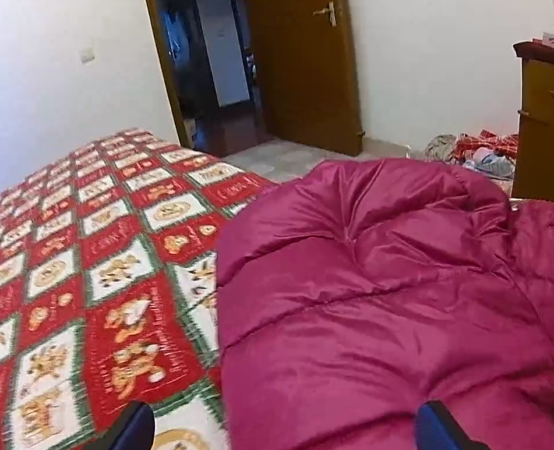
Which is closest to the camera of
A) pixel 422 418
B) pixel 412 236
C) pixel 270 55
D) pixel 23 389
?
pixel 422 418

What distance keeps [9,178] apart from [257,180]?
1.98 metres

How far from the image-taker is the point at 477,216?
17.8 centimetres

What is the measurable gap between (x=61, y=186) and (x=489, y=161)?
142.3 centimetres

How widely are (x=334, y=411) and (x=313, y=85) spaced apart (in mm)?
2396

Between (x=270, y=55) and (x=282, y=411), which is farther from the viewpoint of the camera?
(x=270, y=55)

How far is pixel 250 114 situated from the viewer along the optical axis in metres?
3.90

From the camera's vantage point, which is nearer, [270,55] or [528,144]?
[528,144]

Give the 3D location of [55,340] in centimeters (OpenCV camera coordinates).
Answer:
(-21.7, 10.0, 28.7)

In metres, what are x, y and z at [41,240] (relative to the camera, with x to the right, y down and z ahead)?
(-0.393, 0.004, 0.512)

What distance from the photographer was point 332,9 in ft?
5.97

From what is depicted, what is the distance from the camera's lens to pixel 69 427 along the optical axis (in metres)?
0.20

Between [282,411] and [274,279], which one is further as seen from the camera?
[274,279]

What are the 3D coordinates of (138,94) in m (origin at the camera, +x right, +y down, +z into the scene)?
(-0.860, -0.870, 2.077)

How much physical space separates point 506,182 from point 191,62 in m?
3.55

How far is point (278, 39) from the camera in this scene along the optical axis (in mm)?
2313

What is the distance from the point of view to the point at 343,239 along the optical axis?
197mm

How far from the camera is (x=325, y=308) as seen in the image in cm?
15.5

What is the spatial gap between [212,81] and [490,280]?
4.25 m

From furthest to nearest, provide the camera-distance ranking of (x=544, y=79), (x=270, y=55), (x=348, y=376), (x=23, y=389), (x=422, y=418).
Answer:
(x=270, y=55)
(x=544, y=79)
(x=23, y=389)
(x=348, y=376)
(x=422, y=418)

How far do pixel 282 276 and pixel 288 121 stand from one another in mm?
2634

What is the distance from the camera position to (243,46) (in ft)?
13.07

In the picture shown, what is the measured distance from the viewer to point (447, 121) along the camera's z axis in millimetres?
1651
